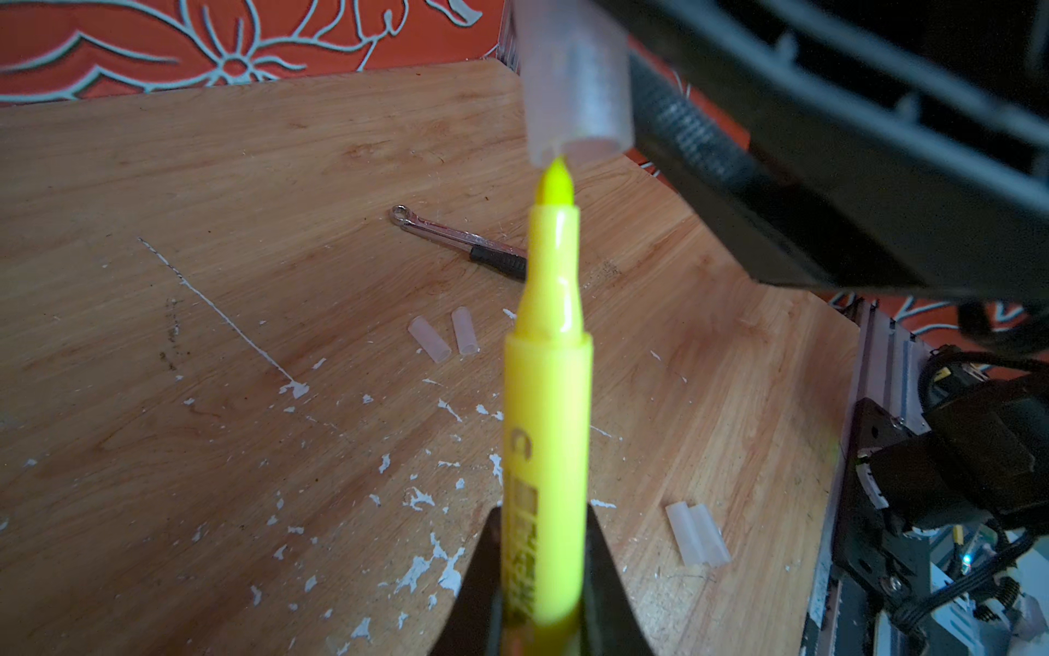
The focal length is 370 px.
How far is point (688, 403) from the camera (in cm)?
33.5
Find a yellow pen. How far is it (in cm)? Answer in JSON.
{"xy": [551, 595], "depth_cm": 6.2}
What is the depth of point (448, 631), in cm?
6.3
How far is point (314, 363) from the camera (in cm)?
26.1
